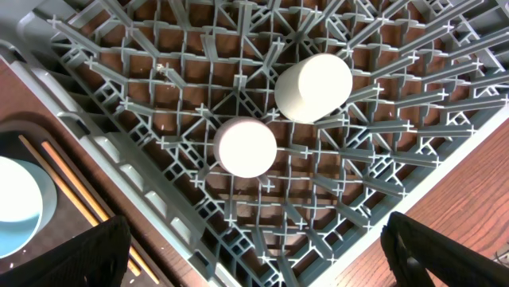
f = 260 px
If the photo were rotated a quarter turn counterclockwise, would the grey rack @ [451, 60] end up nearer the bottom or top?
Top

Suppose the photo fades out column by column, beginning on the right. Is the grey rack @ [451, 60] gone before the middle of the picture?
Yes

